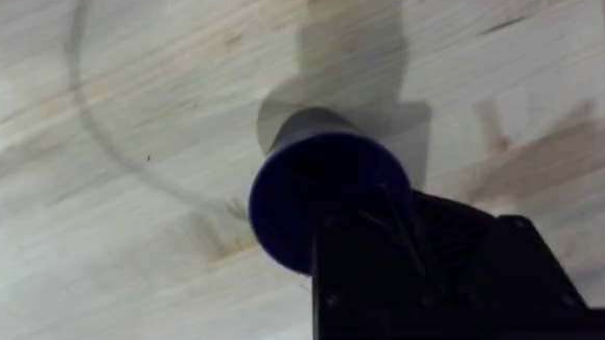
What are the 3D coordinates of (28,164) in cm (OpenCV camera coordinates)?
(-18.8, -0.4, 26.3)

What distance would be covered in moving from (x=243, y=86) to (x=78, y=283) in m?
0.205

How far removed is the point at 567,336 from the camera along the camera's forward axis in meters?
0.102

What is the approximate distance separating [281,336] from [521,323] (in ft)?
0.869

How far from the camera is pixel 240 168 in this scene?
0.904ft

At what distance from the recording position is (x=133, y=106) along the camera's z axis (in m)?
0.255

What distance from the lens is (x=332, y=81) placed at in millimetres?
258

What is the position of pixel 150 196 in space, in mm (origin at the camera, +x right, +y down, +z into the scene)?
(-110, 19, 278)

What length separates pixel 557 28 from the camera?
25.7 centimetres

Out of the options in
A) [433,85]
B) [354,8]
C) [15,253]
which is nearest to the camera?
[354,8]

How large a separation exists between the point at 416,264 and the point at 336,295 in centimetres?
3.6

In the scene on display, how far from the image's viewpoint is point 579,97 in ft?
0.905

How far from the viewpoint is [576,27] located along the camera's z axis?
25.8cm

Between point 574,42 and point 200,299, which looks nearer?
point 574,42

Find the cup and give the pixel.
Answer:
[324, 188]

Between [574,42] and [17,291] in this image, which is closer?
[574,42]

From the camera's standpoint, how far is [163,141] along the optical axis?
0.867 ft

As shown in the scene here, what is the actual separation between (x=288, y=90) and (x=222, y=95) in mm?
45
